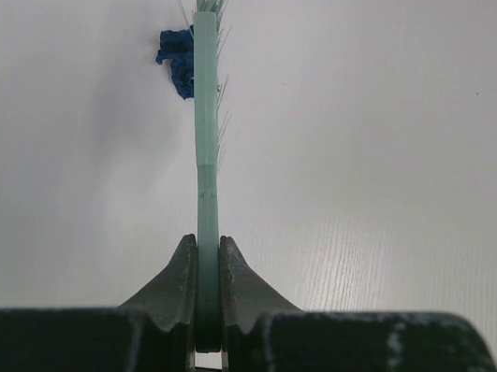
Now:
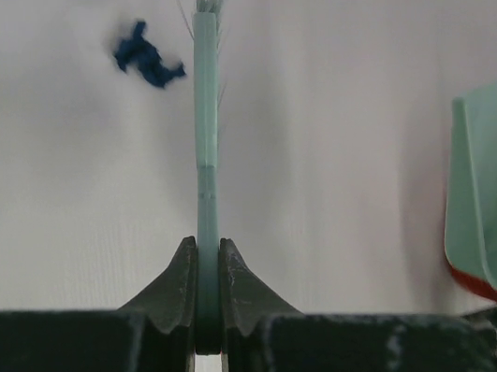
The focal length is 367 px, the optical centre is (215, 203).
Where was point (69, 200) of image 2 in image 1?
[264, 147]
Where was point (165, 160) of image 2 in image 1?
[362, 124]
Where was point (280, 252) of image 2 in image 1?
[480, 253]
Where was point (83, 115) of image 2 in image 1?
[291, 69]
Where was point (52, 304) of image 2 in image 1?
hidden
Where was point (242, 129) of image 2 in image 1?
[455, 105]
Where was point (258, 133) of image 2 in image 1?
[474, 112]
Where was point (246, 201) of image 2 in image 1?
[447, 185]
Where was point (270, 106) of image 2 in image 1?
[494, 83]
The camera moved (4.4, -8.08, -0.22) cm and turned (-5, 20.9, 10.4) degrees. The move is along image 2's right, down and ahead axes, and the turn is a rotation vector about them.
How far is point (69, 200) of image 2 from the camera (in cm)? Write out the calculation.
Match in image 1: (264, 147)
Lens distortion: small
Corrected for the turn = (264, 147) rotated by (5, -20.9, -10.4) degrees = (114, 116)
Shift in y = 116 - 200 = -84 px
Pixels from centre = 116 - 203 = -87 px
Depth = (focal length * move down - pixels from centre * move ahead) / shift = (367 * (-8.08) - (-87) * (-0.22)) / (-84) = (-2965.36 - 19.14) / (-84) = -2984.5 / (-84) = 35.5 cm
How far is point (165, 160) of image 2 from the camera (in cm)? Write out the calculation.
Match in image 1: (362, 124)
Lens distortion: small
Corrected for the turn = (362, 124) rotated by (5, -20.9, -10.4) degrees = (205, 84)
Shift in y = 84 - 160 = -76 px
Pixels from centre = 84 - 203 = -119 px
Depth = (focal length * move down - pixels from centre * move ahead) / shift = (367 * (-8.08) - (-119) * (-0.22)) / (-76) = (-2965.36 - 26.18) / (-76) = -2991.54 / (-76) = 39.4 cm
